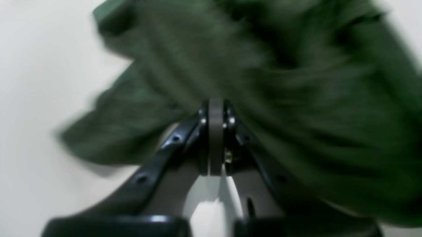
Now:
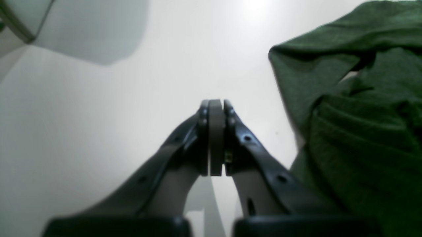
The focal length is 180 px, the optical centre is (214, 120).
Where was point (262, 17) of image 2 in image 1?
out of view
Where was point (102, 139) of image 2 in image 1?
out of view
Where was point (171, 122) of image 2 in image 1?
out of view
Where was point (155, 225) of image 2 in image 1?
on the gripper
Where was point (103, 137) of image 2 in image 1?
out of view
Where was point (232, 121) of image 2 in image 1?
on the gripper
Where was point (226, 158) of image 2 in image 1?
on the gripper
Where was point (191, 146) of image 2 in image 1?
on the gripper
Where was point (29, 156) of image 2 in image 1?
out of view
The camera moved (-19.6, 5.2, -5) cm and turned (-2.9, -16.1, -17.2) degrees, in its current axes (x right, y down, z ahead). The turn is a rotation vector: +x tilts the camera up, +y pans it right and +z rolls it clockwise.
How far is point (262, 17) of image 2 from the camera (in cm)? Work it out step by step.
Same point in image 1: out of view, so can't triangulate
Depth ≈ 24.0 cm
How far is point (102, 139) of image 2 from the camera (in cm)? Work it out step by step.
Same point in image 1: out of view, so can't triangulate
Depth ≈ 18.5 cm
